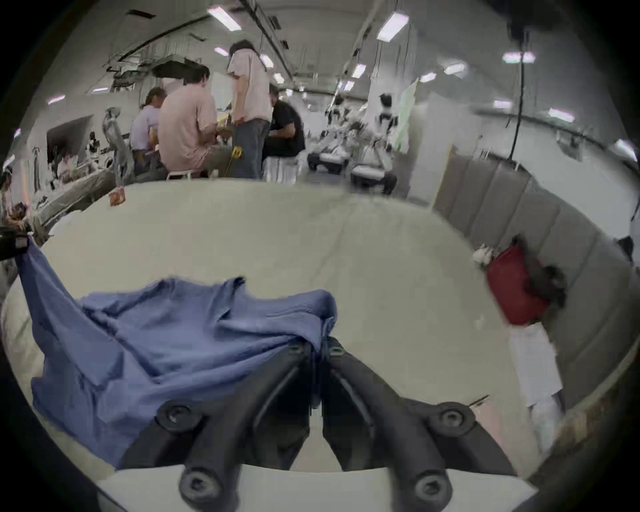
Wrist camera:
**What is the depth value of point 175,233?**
39.9 cm

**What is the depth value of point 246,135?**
112.7 cm

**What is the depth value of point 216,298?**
24.3 cm

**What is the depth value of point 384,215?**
69.2 cm

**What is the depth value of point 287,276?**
35.4 cm

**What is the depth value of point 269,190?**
72.4 cm

